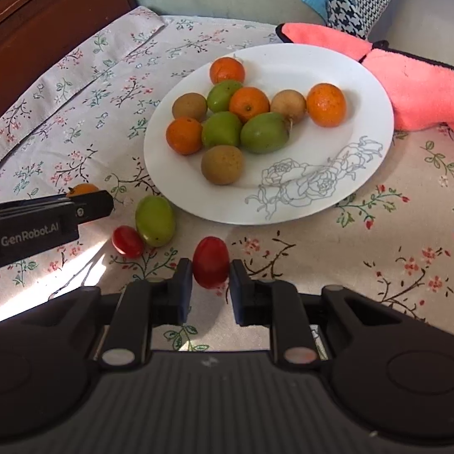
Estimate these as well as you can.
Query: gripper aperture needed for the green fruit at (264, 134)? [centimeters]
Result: 3.6 centimeters.
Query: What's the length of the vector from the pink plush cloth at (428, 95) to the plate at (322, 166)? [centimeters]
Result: 10.9 centimeters.
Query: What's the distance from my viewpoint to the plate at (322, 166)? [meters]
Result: 0.202 meters.
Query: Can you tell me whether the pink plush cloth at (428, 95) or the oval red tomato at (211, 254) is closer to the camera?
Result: The oval red tomato.
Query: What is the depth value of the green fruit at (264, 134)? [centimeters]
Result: 21.0 centimeters.
